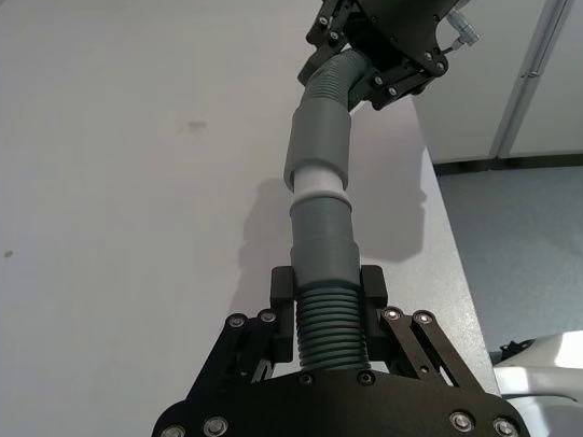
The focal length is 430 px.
### Compared with the spot at pixel (x=511, y=342), is the spot at pixel (x=352, y=344) closer to the camera?
yep

### Work out how far the spot at pixel (x=480, y=329) is from the camera's viewpoint. A rough figure will do. Use a full sentence.
The depth of the spot at pixel (x=480, y=329) is 25 centimetres.

### The spot at pixel (x=457, y=215) is how far from the camera? A rough figure will do. Use a full sentence.
The spot at pixel (x=457, y=215) appears at a camera distance of 119 centimetres.

### Along the optical axis, what's the offset from the spot at pixel (x=531, y=347) to the spot at pixel (x=560, y=25)? A rough figure will do. Use a full sentence.
The difference in camera distance, the spot at pixel (x=560, y=25) minus the spot at pixel (x=531, y=347), is 20 centimetres.

### How far is the spot at pixel (x=393, y=318) from where the picture was taken? A rough figure will do. Use a full sentence.
The distance from the camera to the spot at pixel (x=393, y=318) is 15 centimetres.

### How far off is the spot at pixel (x=511, y=342) from the spot at pixel (x=352, y=344)? A rough figure will do. Use a full sentence.
The real-world distance between the spot at pixel (x=352, y=344) and the spot at pixel (x=511, y=342) is approximately 78 centimetres.

